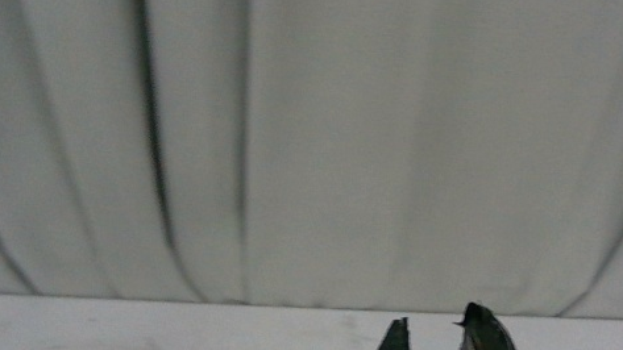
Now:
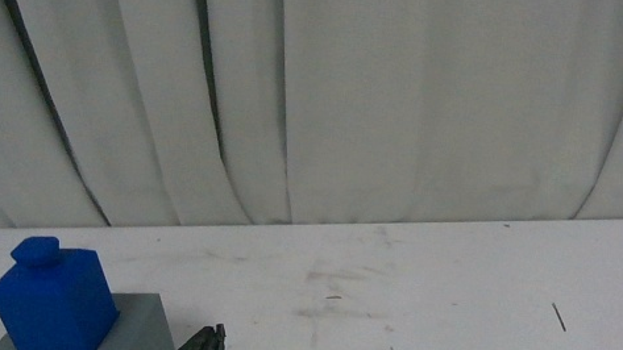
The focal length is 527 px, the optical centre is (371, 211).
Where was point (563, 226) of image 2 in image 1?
[548, 327]
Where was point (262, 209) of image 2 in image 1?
[216, 287]
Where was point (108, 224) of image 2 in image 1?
[36, 293]
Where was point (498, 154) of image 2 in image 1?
[486, 256]
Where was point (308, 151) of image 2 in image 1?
[271, 242]
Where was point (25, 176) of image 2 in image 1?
out of view
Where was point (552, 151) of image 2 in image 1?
[546, 257]
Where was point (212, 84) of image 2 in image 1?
[159, 166]
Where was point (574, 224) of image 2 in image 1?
[561, 324]
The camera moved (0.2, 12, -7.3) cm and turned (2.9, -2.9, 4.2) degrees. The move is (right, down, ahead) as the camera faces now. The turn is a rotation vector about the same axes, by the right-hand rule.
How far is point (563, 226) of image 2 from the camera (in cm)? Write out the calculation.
Match in image 1: (548, 327)
Lens distortion: small
Corrected for the turn = (548, 327) rotated by (-2.9, 2.9, -4.2) degrees = (590, 343)
Shift in y = 343 - 226 = 117 px
Pixels from centre = 343 - 211 = 132 px
Depth = (focal length * move down - pixels from centre * move ahead) / shift = (527 * 12 - 132 * (-7.3)) / 117 = (6324 - (-963.6)) / 117 = 7287.6 / 117 = 62.3 cm
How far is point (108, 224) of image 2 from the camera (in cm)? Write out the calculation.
Match in image 1: (36, 293)
Lens distortion: small
Corrected for the turn = (36, 293) rotated by (-2.9, 2.9, -4.2) degrees = (77, 341)
Shift in y = 341 - 224 = 117 px
Pixels from centre = 341 - 211 = 130 px
Depth = (focal length * move down - pixels from centre * move ahead) / shift = (527 * 12 - 130 * (-7.3)) / 117 = (6324 - (-949)) / 117 = 7273 / 117 = 62.2 cm
